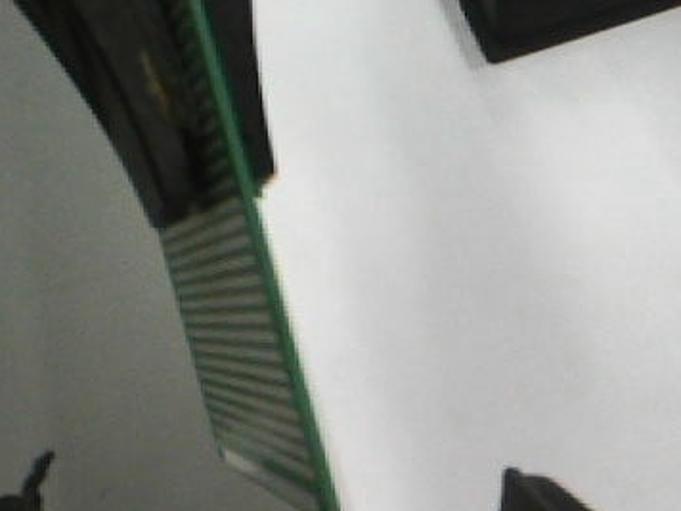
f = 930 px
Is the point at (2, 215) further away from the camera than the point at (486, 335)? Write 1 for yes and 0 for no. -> 1
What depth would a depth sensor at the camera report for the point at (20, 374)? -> 1.19m or so.
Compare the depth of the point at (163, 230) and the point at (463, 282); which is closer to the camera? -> The point at (163, 230) is closer.
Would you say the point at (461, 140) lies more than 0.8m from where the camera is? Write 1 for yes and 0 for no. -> 0
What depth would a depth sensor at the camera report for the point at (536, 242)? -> About 0.31m.
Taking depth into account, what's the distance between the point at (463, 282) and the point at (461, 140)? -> The distance is about 0.06m.
